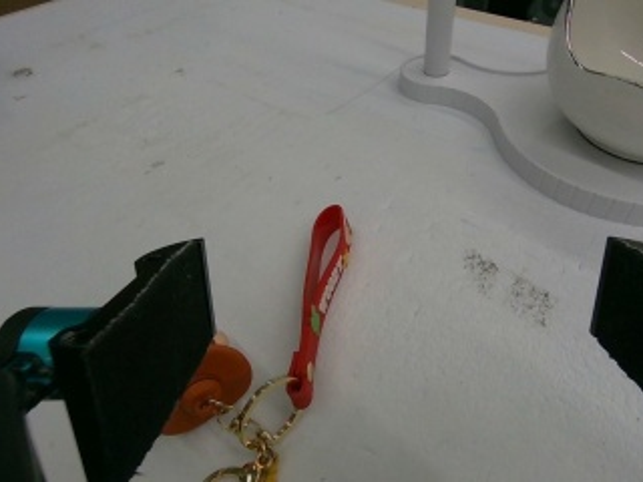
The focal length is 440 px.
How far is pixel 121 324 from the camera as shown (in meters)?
0.07

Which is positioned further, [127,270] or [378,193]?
[378,193]

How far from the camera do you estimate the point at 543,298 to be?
205mm

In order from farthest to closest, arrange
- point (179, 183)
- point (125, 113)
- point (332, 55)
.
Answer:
point (332, 55) > point (125, 113) > point (179, 183)

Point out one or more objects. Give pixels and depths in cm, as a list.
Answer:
- orange-brown charm (211, 386): 16.6 cm
- red strap (326, 280): 20.6 cm

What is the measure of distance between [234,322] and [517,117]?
22.8 centimetres

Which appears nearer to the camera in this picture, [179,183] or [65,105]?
[179,183]

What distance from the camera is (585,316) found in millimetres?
195

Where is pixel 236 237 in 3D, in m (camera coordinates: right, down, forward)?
(-0.048, -0.002, 0.253)

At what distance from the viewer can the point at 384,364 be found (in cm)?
19.0

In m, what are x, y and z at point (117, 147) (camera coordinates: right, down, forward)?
(-0.147, -0.068, 0.328)

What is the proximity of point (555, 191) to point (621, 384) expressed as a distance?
117 millimetres

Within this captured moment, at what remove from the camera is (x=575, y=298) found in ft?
0.66

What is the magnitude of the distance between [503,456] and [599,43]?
25.4 centimetres

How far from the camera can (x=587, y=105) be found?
0.744ft

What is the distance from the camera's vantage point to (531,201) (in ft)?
0.82

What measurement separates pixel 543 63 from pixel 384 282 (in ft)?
0.89

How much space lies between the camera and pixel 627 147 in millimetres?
227
